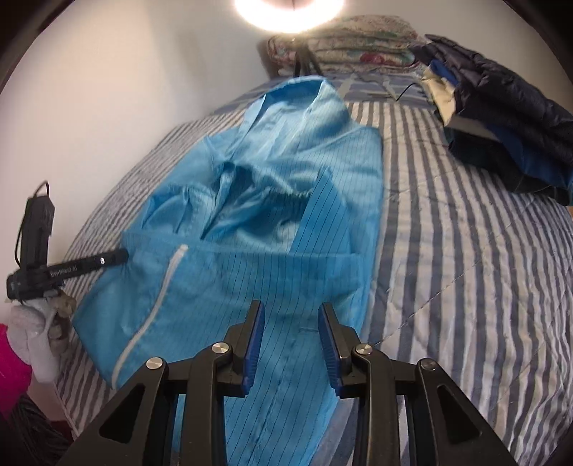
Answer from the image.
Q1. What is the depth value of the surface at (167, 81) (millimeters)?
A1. 501 mm

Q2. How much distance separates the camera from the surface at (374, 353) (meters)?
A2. 0.072 m

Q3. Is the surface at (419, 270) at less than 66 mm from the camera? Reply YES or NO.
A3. NO

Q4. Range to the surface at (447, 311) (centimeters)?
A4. 12.8 cm

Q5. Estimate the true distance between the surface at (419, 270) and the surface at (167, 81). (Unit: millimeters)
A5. 841 mm

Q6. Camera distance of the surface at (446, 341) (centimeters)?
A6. 11.6 cm

